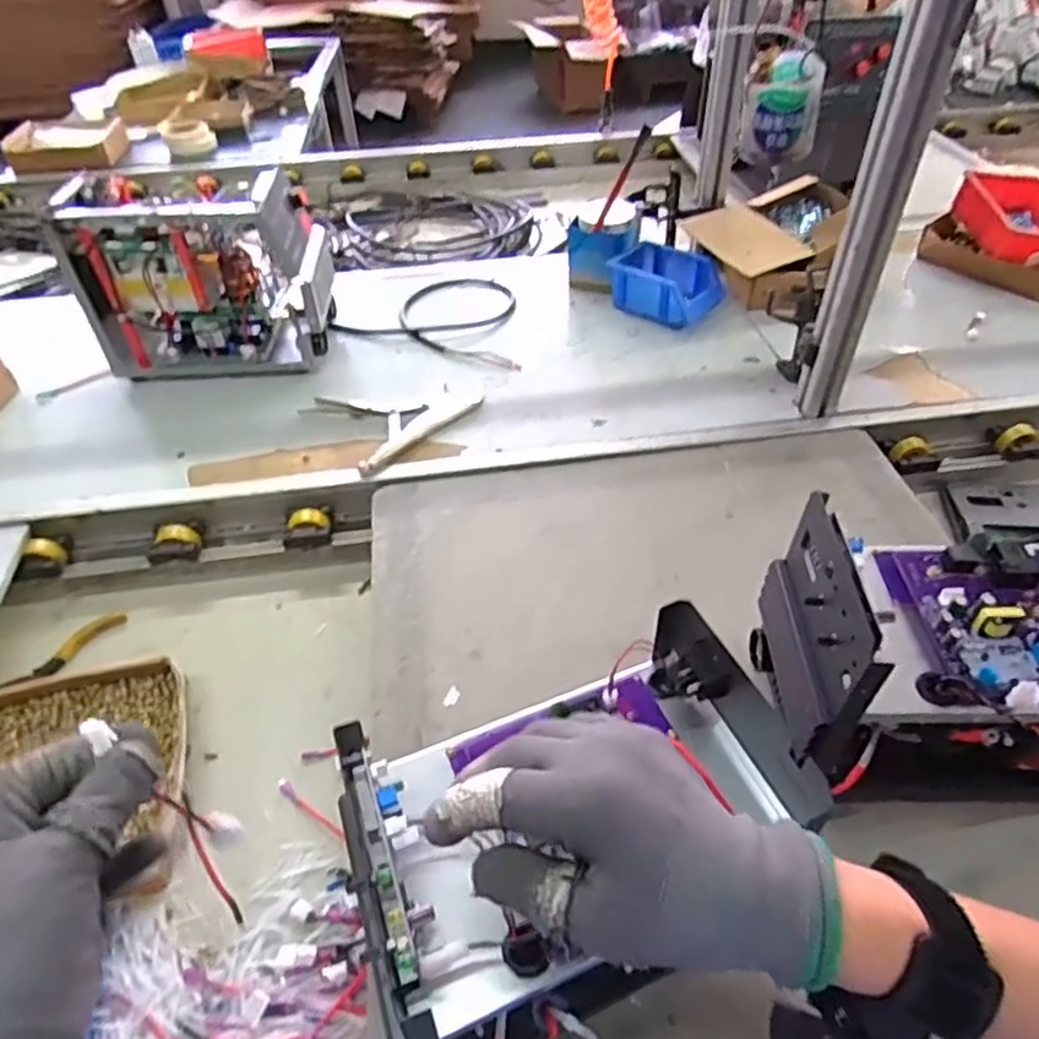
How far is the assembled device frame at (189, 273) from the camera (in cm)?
95.1
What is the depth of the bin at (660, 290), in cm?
108.9
